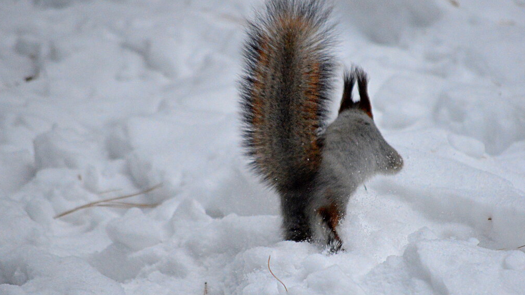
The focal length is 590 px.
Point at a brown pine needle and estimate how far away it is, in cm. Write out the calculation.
Pixel: (114, 204)
Edge pixels: (54, 216), (161, 185)
Size in pixels = sqrt((161 - 54)^2 + (216 - 185)^2) = 111 px
Physical size: about 11.7 cm
Depth = focal length * physical size / size in pixels = 590 * 11.7 / 111 = 62.2 cm
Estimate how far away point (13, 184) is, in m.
0.619
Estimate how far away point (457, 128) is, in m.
0.670
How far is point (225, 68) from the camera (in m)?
0.825
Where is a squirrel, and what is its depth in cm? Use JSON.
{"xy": [304, 115], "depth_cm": 50.5}
